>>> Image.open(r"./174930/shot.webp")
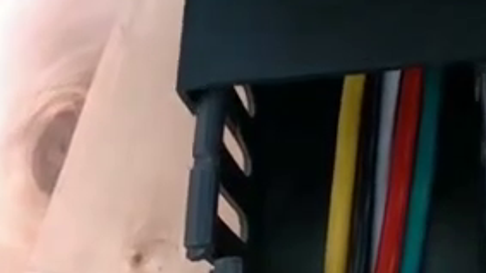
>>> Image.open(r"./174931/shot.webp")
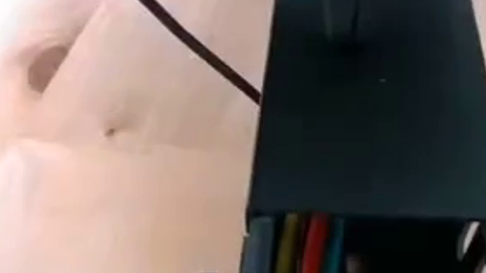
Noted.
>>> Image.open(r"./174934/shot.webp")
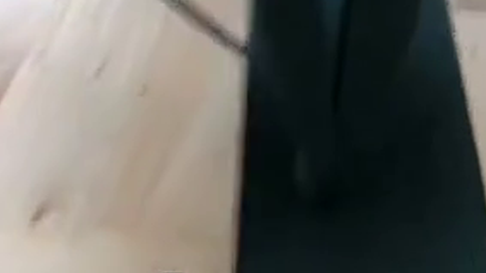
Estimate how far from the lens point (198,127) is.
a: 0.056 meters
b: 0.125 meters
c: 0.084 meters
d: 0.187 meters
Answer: d
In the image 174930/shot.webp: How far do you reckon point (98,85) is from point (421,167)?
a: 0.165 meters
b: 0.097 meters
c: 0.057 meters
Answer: b
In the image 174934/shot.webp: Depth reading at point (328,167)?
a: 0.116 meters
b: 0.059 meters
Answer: a
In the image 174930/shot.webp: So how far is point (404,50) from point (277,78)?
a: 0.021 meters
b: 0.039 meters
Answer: a
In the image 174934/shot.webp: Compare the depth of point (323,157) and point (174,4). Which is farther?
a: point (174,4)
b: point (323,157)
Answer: a
